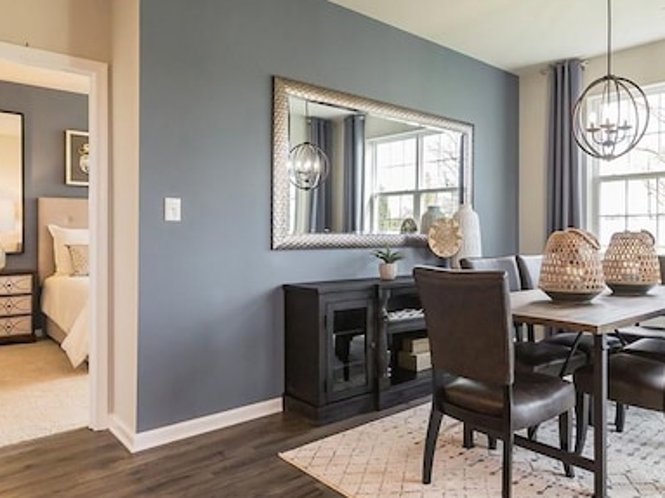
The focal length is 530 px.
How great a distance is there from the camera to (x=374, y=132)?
397 centimetres

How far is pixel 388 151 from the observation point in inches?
160

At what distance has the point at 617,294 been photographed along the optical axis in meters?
2.74

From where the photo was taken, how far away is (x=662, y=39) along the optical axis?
3.92 meters

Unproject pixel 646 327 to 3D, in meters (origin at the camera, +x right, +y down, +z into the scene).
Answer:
(2.18, 0.55, 3.43)

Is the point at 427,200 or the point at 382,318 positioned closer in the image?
the point at 382,318

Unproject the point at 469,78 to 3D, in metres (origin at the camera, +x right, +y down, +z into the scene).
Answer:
(1.24, -1.53, 4.62)

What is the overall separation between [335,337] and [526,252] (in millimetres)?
2617

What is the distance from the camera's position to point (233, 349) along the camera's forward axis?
3264 mm

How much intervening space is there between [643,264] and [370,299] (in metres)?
1.61

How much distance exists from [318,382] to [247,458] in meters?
0.61

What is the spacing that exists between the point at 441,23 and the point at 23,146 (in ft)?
14.3

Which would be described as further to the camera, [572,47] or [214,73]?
[572,47]

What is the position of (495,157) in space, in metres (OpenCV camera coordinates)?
(1.56, -0.88, 4.87)

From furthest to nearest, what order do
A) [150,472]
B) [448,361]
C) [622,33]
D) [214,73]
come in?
[622,33] > [214,73] > [150,472] > [448,361]

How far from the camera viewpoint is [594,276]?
7.89ft

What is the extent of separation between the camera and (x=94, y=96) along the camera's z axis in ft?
10.5

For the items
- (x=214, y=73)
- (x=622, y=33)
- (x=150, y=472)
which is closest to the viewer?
(x=150, y=472)

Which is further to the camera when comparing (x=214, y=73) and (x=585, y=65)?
(x=585, y=65)

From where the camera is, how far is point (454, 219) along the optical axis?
13.6ft

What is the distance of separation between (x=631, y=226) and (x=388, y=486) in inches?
129

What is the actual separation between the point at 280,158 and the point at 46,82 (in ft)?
11.4

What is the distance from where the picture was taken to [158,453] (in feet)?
9.40
